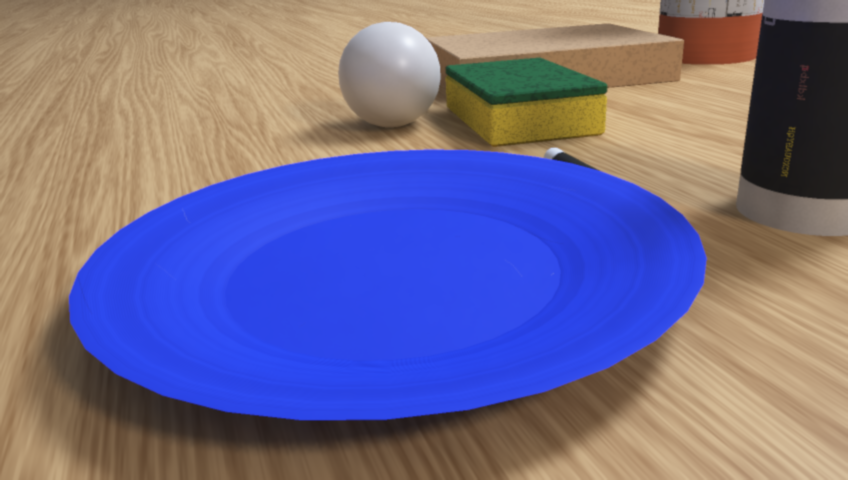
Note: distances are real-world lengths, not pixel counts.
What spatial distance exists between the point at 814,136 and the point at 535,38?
1.176 ft

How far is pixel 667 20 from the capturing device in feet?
2.04

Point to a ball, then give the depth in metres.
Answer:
(389,74), 0.416 metres

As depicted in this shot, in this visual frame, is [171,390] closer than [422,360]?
Yes

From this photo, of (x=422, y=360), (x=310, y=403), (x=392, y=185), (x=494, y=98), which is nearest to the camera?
(x=310, y=403)

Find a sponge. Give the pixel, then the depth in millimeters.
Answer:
(526,101), 395 millimeters

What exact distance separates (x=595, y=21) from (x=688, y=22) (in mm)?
361

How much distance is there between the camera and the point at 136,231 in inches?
10.23

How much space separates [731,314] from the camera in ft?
0.71

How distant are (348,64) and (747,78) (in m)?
0.33

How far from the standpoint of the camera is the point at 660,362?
0.19m

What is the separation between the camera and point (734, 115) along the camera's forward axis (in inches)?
17.37

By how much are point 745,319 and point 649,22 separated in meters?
0.79

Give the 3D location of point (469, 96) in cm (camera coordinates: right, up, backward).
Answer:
(2.9, 9.0, -43.2)

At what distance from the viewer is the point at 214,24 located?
1190 mm

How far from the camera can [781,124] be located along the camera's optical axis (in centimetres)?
26.1

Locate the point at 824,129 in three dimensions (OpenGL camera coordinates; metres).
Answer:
(0.147, 0.041, -0.252)

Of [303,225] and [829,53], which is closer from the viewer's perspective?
[829,53]

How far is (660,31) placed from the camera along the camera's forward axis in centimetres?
63.7
